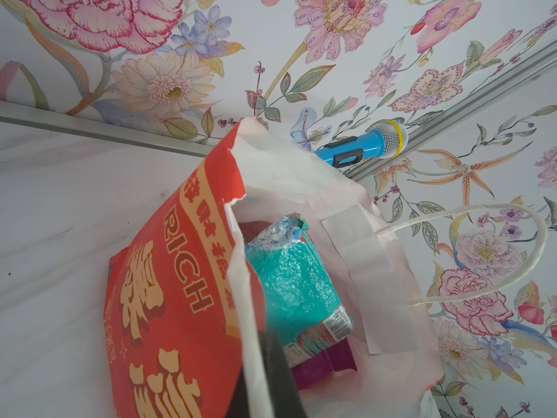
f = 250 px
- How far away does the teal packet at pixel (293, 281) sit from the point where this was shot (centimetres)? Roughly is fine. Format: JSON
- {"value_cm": 18}
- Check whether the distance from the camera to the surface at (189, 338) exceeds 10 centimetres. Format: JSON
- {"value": true}
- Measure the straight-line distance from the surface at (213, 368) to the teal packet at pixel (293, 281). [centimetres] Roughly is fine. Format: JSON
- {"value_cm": 8}
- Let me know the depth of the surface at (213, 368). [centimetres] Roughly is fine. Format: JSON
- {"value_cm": 12}
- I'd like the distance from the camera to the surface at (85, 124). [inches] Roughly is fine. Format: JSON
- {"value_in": 13}
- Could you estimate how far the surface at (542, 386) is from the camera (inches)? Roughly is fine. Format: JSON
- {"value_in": 23}
